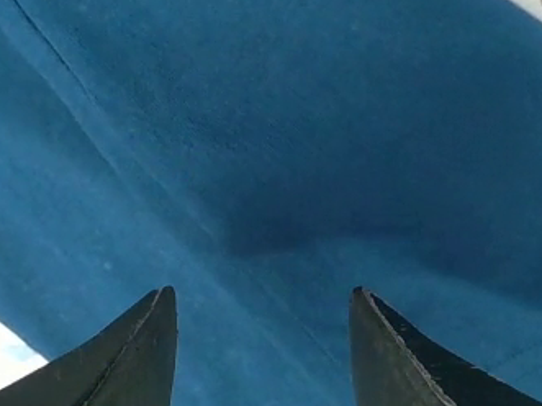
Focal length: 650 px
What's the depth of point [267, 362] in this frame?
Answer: About 7.0in
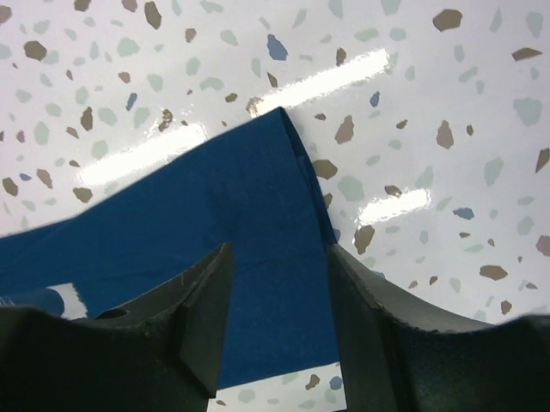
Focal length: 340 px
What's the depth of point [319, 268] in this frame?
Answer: About 11.4in
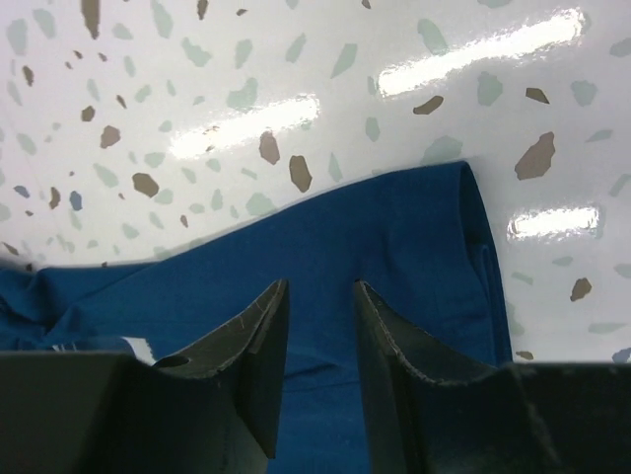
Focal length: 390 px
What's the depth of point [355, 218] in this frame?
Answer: About 8.1in
